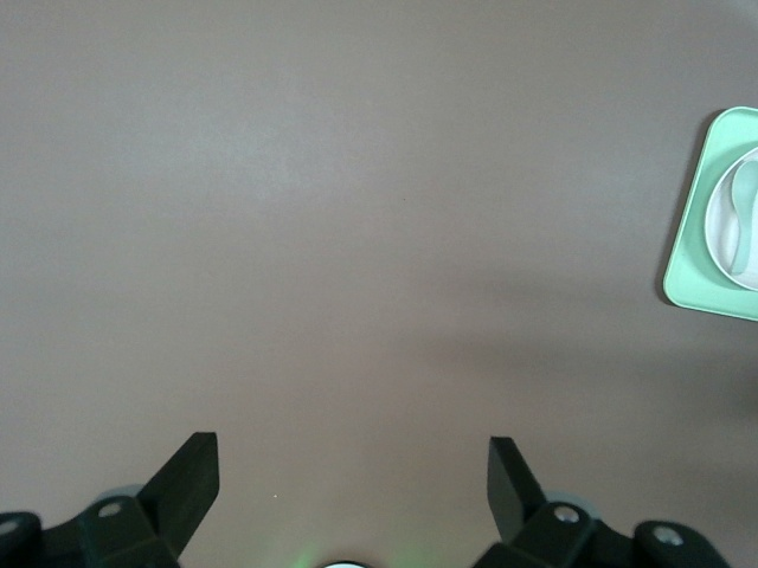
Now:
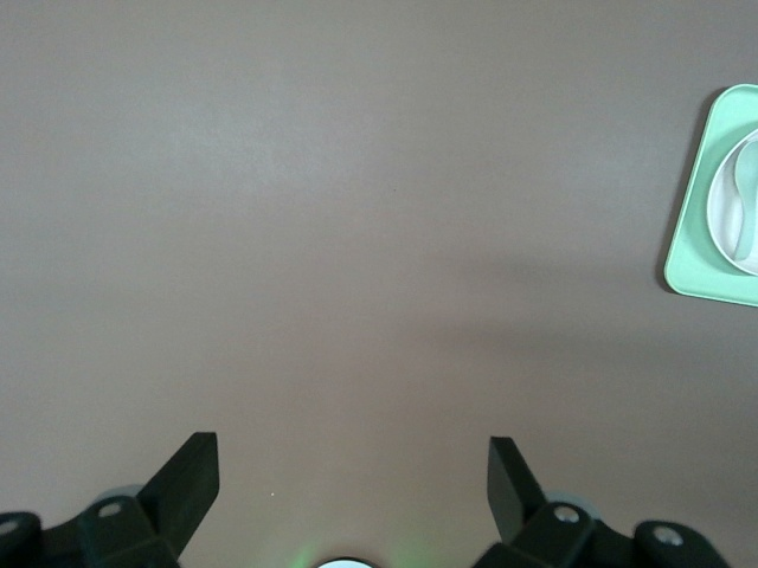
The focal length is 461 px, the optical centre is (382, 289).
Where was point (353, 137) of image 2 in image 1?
[365, 147]
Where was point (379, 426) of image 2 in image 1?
[382, 430]
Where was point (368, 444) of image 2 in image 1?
[371, 447]
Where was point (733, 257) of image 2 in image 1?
[730, 271]
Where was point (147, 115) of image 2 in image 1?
[165, 120]
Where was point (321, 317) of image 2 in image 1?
[329, 321]
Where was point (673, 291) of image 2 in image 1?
[672, 304]
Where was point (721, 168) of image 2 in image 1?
[719, 186]
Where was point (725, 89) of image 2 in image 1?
[723, 110]
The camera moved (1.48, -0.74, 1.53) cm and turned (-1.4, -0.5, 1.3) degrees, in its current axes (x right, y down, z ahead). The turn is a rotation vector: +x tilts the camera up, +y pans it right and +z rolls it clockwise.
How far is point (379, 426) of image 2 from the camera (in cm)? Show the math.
Match in image 1: (382, 430)
Lens distortion: small
With the camera's turn undone = (382, 430) rotated by (1.4, 0.5, -1.3) degrees = (389, 418)
Shift in x = 389 - 379 = 10 px
Pixels from centre = 389 - 382 = 7 px
Depth = (focal length * move right - pixels from centre * move ahead) / shift = (461 * 1.48 - 7 * 1.53) / 10 = (682.28 - 10.71) / 10 = 671.57 / 10 = 67.2 cm
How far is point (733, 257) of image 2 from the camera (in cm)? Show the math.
Match in image 1: (730, 271)
Lens distortion: small
With the camera's turn undone = (730, 271) rotated by (1.4, 0.5, -1.3) degrees = (736, 252)
Shift in y = 252 - 257 = -5 px, too small to triangulate
Depth ~ 58.9 cm
